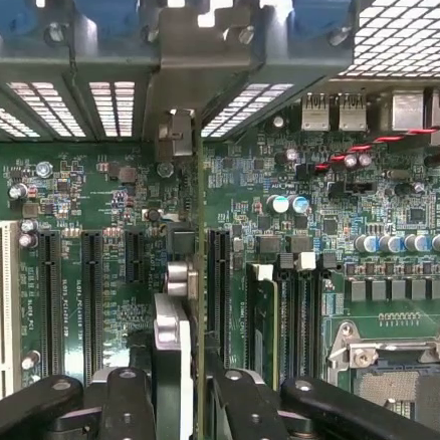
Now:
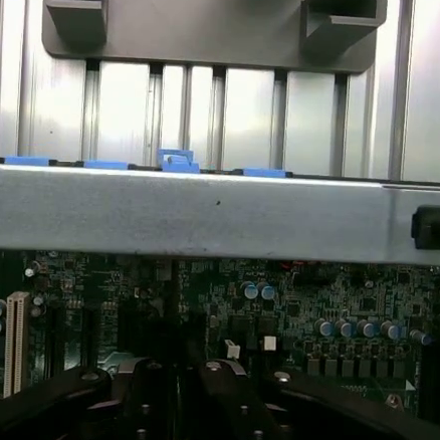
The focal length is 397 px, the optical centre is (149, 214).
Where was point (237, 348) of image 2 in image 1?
[269, 267]
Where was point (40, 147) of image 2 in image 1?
hidden
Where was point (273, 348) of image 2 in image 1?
[312, 265]
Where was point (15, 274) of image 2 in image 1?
out of view
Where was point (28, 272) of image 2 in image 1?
[13, 193]
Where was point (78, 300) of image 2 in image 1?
[76, 228]
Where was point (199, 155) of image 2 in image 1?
hidden
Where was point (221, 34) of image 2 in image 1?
out of view
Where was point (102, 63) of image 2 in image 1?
out of view
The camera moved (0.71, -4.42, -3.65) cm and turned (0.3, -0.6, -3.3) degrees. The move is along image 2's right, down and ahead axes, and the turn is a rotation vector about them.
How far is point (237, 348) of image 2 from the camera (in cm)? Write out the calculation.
Match in image 1: (269, 267)
Lens distortion: small
Corrected for the turn = (269, 267) rotated by (-0.3, 0.6, 3.3) degrees = (270, 276)
Disparity in y = 276 - 348 = -72 px
Pixels from centre = 276 - 214 = 62 px
Depth = (focal length * move down - pixels from centre * move ahead) / disparity = (397 * (-4.42) - 62 * (-3.65)) / (-72) = (-1754.74 - (-226.3)) / (-72) = -1528.44 / (-72) = 21.2 cm
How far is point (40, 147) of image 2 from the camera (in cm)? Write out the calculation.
Match in image 1: hidden, so can't triangulate
Depth by eye ~ 24.7 cm
